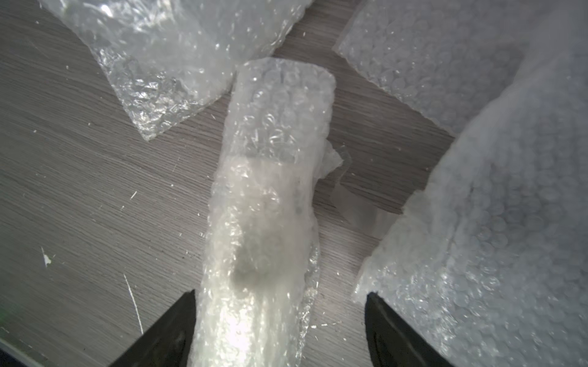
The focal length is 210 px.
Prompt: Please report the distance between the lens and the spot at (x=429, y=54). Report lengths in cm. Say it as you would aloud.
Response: fourteen centimetres

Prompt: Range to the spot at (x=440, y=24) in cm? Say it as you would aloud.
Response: fourteen centimetres

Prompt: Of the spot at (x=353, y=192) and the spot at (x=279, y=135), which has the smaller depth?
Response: the spot at (x=279, y=135)

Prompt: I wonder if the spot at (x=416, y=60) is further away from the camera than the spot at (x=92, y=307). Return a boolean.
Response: false

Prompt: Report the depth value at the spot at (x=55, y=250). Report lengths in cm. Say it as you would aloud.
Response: twenty-two centimetres

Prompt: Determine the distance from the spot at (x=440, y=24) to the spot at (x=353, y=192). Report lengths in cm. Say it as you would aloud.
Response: twelve centimetres

